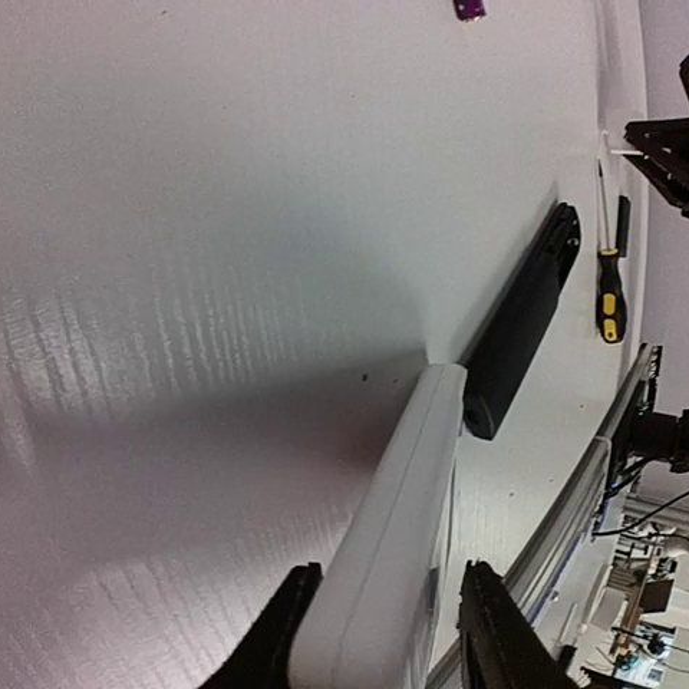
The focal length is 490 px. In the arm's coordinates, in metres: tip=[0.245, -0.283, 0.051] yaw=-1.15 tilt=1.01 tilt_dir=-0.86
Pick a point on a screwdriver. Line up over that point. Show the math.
Screwdriver: pixel (610, 297)
Going straight down, the gripper lands at: (247, 520)
Offset right in the image ≈ 0.345 m
Offset up in the image ≈ 0.027 m
Image right, in the arm's axes = (cos(yaw), sin(yaw)) = (cos(-1.15), sin(-1.15)) = (0.408, -0.913)
Image up, in the arm's axes = (-sin(yaw), cos(yaw)) = (0.913, 0.408)
Move = offset right × image right + offset up × image up = 0.345 × (0.408, -0.913) + 0.027 × (0.913, 0.408) = (0.165, -0.304) m
New position = tip + move = (0.245, -0.283) + (0.165, -0.304) = (0.410, -0.587) m
Length of the move = √(0.165² + (-0.304)²) = 0.346 m
Already lined up (within 0.02 m)? 0.346 ≥ 0.02, so no
